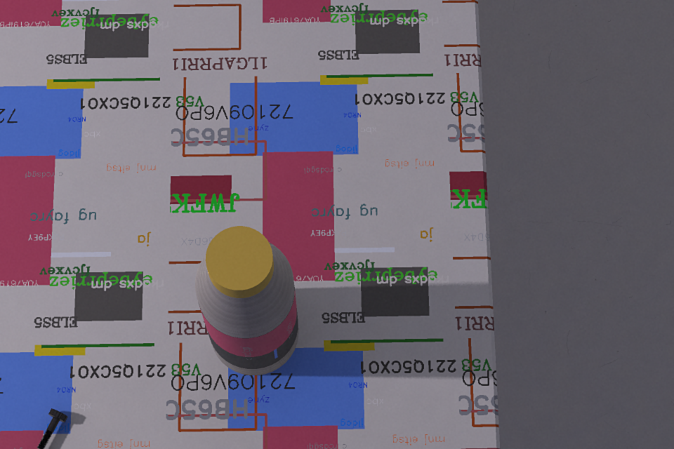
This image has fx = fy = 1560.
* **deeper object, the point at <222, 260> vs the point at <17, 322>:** the point at <17, 322>
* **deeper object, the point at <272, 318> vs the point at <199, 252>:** the point at <199, 252>
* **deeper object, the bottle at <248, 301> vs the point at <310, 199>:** the point at <310, 199>
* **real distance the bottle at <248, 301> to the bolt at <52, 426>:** 0.154 m
